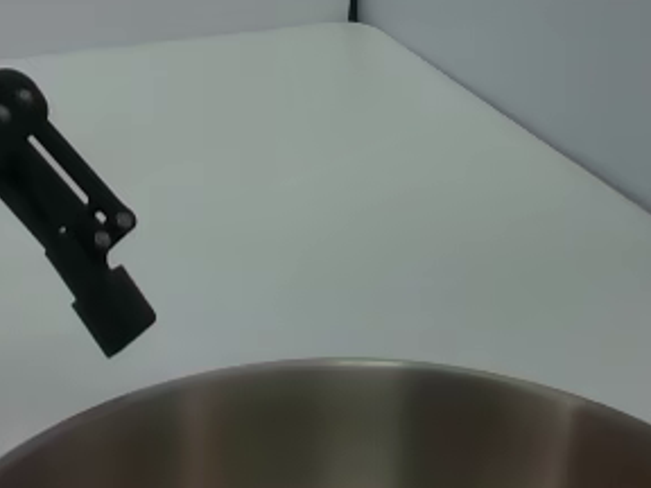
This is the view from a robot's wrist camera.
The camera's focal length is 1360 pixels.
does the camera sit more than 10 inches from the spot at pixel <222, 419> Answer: yes
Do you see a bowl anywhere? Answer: yes
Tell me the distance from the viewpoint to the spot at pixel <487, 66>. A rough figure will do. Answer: approximately 32 inches
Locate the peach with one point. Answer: peach not found
